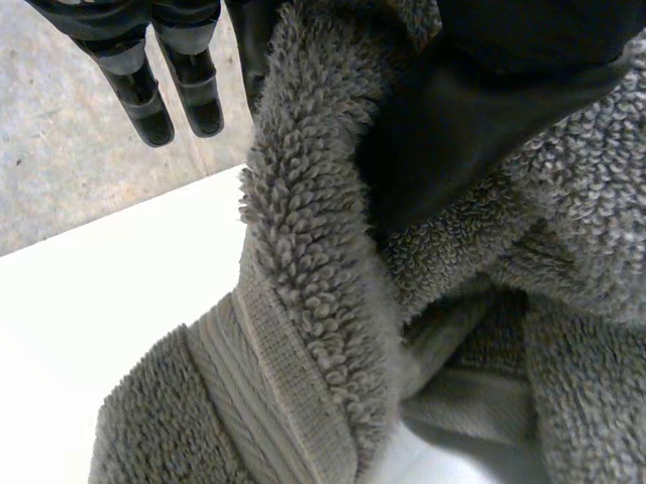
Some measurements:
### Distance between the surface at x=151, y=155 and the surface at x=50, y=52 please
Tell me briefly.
I get 16.0 cm.

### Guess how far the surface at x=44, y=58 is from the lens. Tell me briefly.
Roughly 46.6 cm from the viewpoint.

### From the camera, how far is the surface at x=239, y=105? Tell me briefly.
Looks like 61.4 cm.

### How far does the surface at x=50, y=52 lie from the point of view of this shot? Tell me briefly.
About 46.8 cm.

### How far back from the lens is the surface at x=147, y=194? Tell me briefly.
56.6 cm or so.

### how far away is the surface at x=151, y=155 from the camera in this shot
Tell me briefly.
The depth is 55.9 cm.

